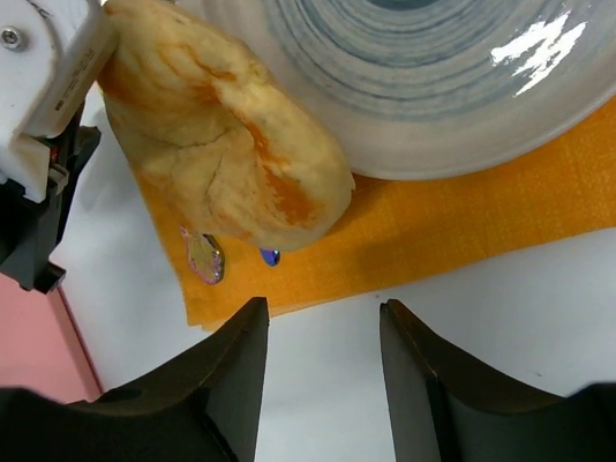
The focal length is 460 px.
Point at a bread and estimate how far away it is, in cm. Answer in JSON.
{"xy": [238, 158], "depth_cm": 16.7}
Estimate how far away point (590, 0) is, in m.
0.139
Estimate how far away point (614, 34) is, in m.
0.136
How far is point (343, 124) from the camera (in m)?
0.188
